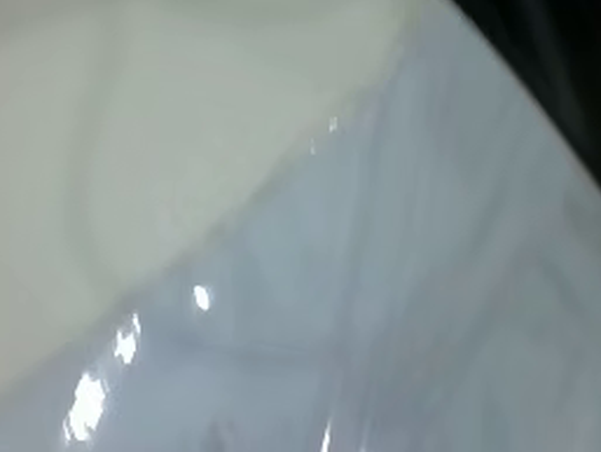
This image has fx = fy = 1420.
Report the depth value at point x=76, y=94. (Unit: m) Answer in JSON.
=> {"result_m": 0.432}
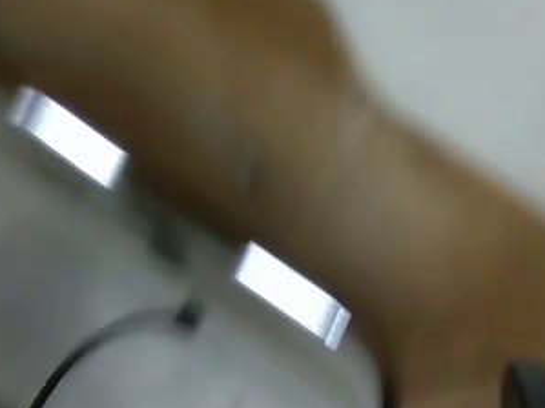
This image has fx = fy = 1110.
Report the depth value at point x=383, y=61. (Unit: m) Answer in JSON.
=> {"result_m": 0.452}
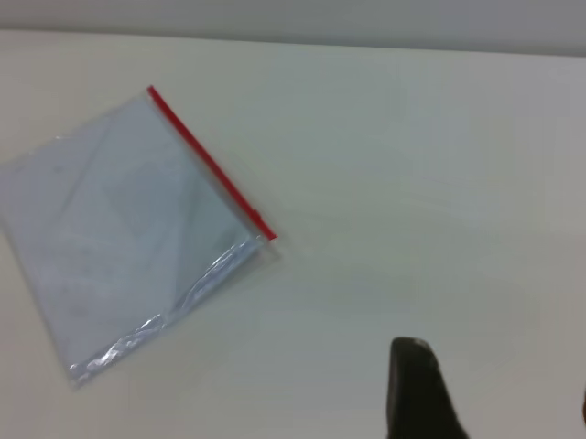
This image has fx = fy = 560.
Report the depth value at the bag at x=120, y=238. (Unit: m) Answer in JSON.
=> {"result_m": 0.604}
